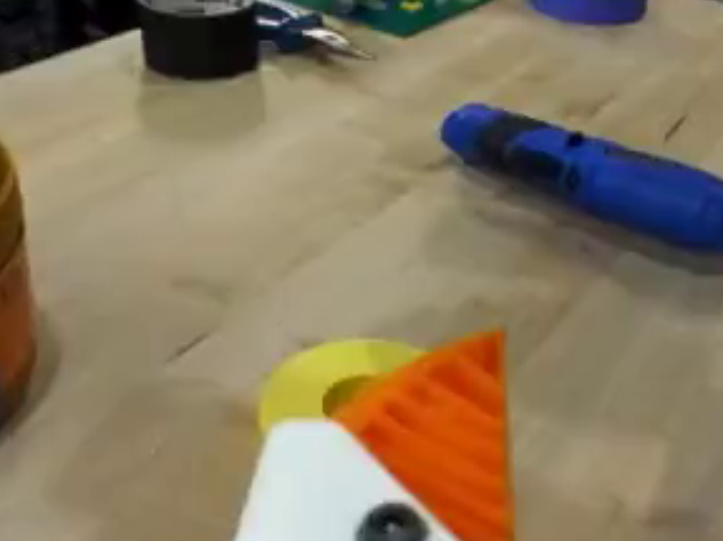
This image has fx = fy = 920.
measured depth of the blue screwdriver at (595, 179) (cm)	53
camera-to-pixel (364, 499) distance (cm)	14
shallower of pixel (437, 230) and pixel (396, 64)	pixel (437, 230)
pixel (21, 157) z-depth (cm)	60
